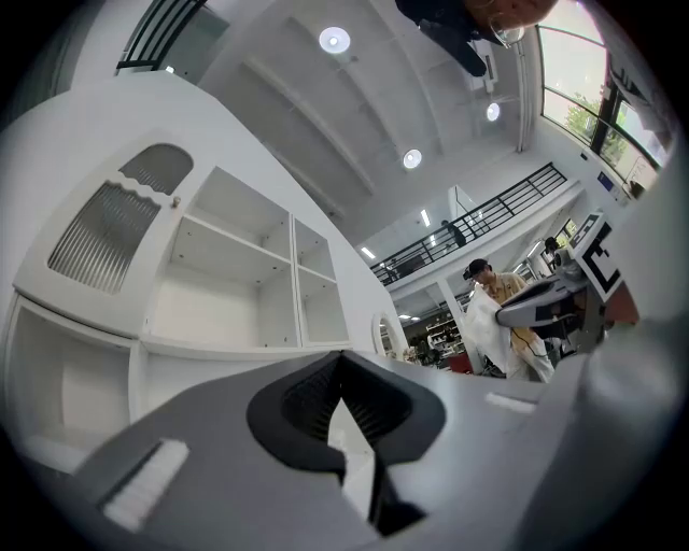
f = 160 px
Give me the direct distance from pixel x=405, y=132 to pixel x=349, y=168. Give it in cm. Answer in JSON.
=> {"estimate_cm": 211.6}
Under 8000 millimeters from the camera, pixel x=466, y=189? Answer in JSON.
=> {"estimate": true}
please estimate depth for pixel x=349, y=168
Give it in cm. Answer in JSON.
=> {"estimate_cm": 476.3}
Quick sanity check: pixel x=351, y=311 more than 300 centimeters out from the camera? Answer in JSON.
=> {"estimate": false}
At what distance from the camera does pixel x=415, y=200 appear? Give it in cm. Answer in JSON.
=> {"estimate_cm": 511.3}
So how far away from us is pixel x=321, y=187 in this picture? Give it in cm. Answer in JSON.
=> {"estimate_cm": 515.8}
